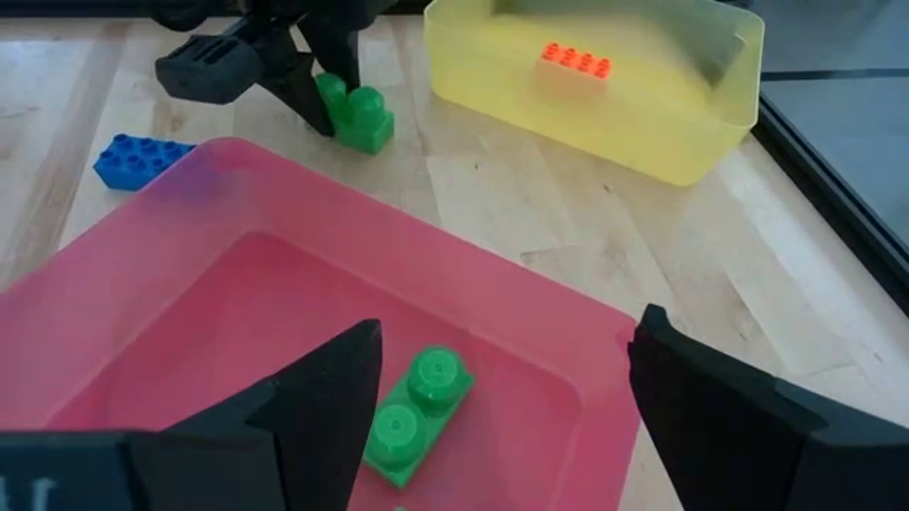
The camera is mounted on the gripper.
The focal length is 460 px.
Which side of the green block seen at column 421, row 403 needs a block so the blue brick seen at column 134, row 158 can't slide sideways into it, left or right, from the camera's view?
left
Pushed sideways the long way to the frame's border, which border does the pink tray seen at column 247, row 256 hit, right or left?
right
Sweeping the green block seen at column 421, row 403 away from the blue brick seen at column 134, row 158 means moving it which way in the image, right or left?
right
With y measured upward from the image's bottom edge, is the y of the green block seen at column 421, row 403 less than the y of the blue brick seen at column 134, row 158?
yes
